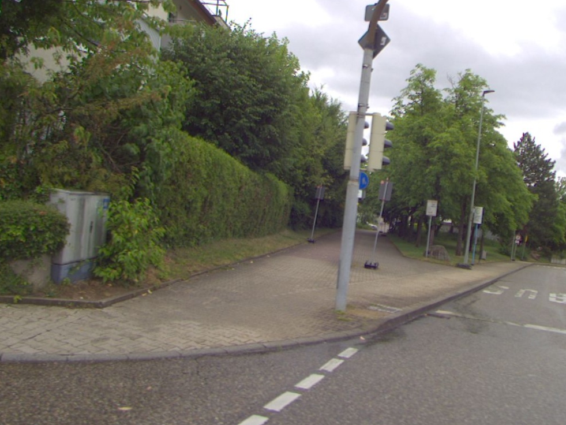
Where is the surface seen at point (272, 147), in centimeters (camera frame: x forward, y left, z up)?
(1998, 34, 215)

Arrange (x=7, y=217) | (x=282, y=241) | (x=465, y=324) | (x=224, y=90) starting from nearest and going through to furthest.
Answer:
(x=7, y=217)
(x=465, y=324)
(x=224, y=90)
(x=282, y=241)

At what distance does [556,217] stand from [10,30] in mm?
68945

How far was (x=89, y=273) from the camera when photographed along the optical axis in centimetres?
776

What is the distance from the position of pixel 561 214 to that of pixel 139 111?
76472mm

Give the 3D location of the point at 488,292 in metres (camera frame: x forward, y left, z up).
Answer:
(17.99, -6.75, -2.52)

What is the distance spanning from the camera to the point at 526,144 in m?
68.4

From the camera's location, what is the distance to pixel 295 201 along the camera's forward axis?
105 ft

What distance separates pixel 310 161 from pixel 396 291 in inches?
642

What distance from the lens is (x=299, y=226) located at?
32107mm

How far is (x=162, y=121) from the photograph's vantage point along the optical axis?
31.6ft

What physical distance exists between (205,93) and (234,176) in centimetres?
478

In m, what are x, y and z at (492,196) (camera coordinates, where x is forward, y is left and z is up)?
(35.54, -13.51, 0.98)

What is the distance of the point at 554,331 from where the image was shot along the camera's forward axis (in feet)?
33.8

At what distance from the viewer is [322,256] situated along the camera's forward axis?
22235 millimetres

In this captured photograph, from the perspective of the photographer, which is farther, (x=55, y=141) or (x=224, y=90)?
(x=224, y=90)

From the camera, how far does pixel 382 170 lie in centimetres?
886

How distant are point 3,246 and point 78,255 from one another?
3.13 ft

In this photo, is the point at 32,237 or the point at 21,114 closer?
the point at 32,237

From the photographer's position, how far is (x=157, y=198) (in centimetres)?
989

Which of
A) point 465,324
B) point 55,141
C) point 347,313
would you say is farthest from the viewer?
point 465,324

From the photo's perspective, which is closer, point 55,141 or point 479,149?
point 55,141

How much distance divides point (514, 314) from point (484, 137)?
19380mm
